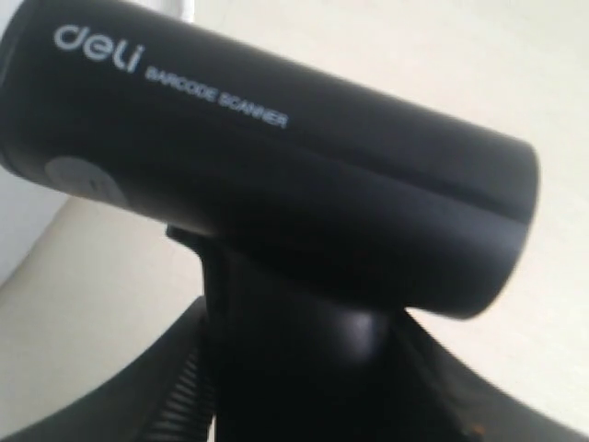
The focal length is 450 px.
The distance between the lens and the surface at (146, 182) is 78 mm.
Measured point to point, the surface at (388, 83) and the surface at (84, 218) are 177 mm apart.
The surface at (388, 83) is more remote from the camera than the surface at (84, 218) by 53 mm.
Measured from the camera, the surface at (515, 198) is 79 mm away.
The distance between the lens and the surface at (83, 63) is 74 mm.
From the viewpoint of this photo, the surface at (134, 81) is 74 mm away.
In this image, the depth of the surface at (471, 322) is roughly 222 mm.
